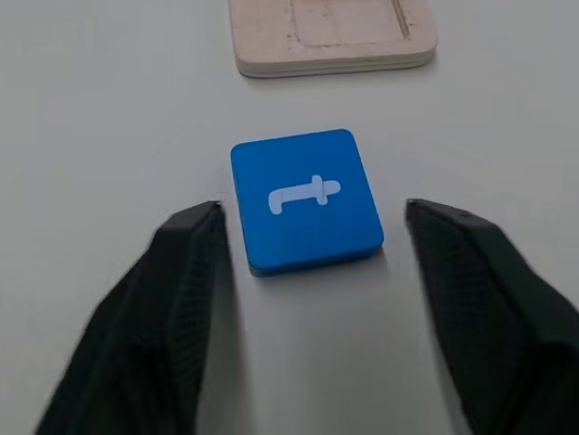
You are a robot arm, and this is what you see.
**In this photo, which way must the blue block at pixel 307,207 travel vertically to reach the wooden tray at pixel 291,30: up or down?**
up

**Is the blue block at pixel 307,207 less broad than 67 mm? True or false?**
true

